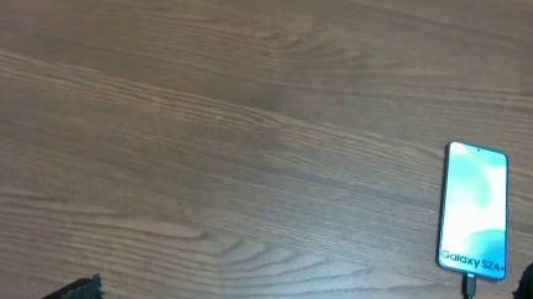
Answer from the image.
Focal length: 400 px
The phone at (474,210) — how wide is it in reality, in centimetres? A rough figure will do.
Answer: 8 centimetres.
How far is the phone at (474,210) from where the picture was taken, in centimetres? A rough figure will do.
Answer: 46 centimetres.
